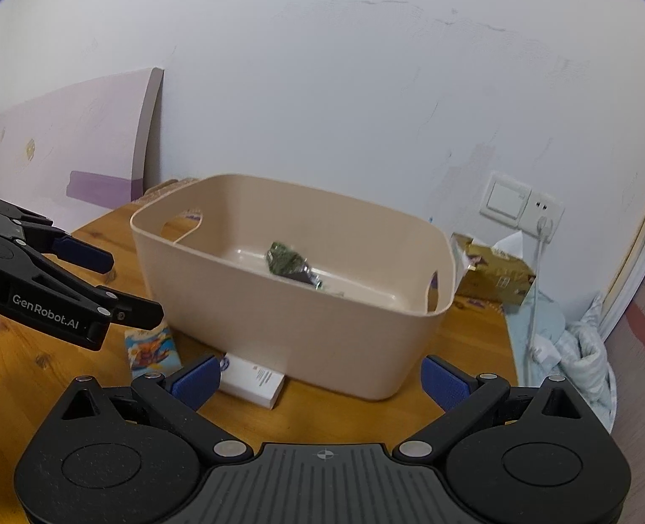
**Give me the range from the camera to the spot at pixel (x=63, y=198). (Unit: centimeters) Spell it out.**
Seventy-seven centimetres

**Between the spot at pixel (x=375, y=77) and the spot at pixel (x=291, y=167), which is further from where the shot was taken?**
The spot at pixel (x=291, y=167)

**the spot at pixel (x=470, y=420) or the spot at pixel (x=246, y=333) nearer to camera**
The spot at pixel (x=470, y=420)

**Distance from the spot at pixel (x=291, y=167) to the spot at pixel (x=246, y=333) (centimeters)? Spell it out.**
Forty-seven centimetres

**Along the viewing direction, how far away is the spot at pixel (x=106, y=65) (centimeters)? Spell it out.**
Sixty-four centimetres

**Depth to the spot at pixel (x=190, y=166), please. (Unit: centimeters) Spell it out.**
Seventy-two centimetres

